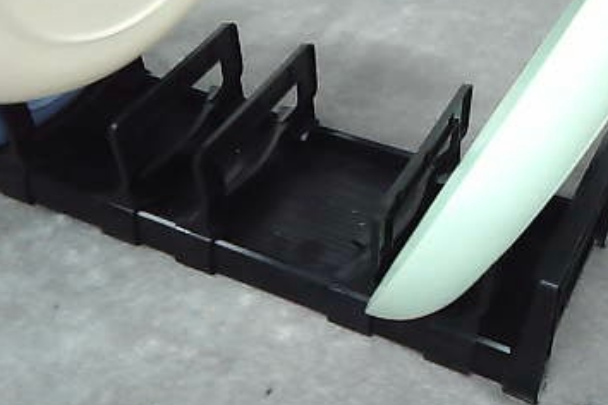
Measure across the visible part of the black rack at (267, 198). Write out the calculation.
Actual size ≈ 12.8 cm
Edges: (221, 273), (311, 46)
Apparent size = sqrt((311 - 221)^2 + (273 - 46)^2) = 244 px
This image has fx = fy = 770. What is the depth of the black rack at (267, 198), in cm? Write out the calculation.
Distance from the camera = focal length * actual size / apparent size = 770 * 12.8 / 244 = 40.4 cm
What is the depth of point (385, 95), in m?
0.499
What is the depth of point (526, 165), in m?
0.235
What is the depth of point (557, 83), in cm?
22.7
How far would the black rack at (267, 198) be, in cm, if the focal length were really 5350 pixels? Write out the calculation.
Distance from the camera = focal length * actual size / apparent size = 5350 * 12.8 / 244 = 280.7 cm
